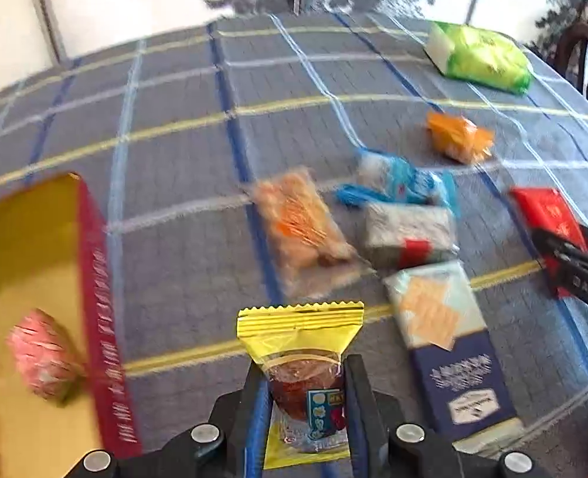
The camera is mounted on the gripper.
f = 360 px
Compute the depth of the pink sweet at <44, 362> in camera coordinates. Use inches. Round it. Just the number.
6
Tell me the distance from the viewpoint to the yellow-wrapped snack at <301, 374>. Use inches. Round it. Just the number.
4
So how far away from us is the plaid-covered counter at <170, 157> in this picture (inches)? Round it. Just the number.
11
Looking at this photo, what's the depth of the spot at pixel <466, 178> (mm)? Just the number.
290
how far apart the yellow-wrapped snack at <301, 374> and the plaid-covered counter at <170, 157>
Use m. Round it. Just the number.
0.25
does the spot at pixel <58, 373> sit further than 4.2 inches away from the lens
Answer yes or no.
yes
